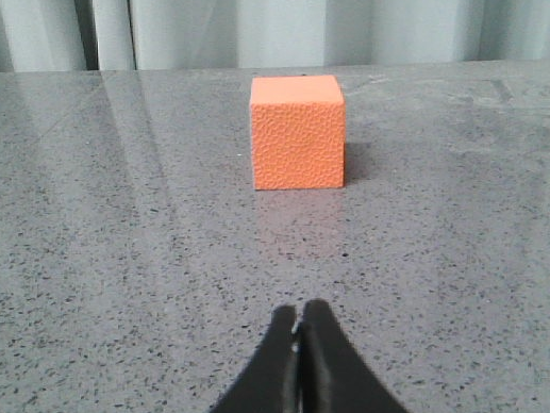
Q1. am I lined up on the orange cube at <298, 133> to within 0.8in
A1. Yes

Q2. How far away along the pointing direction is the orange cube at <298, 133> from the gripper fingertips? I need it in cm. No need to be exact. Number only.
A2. 23

